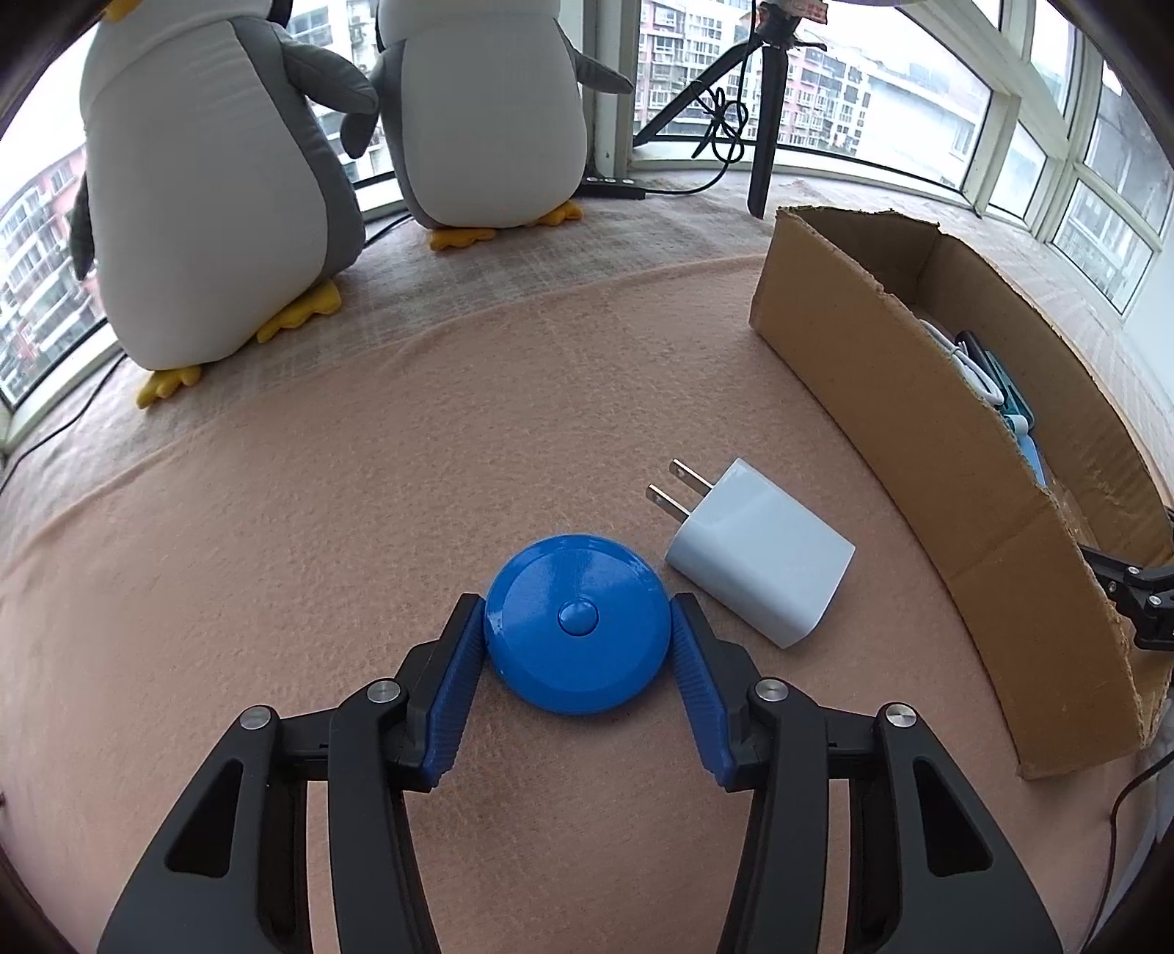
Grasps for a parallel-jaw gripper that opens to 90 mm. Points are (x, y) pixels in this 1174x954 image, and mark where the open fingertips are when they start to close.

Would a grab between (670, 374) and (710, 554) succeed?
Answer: No

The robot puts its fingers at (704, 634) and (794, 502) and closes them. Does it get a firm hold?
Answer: Yes

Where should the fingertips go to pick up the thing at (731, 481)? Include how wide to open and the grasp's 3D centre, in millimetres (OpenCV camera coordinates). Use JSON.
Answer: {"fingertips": [[666, 501], [836, 622]], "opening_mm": 65, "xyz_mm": [51, 22, 124]}

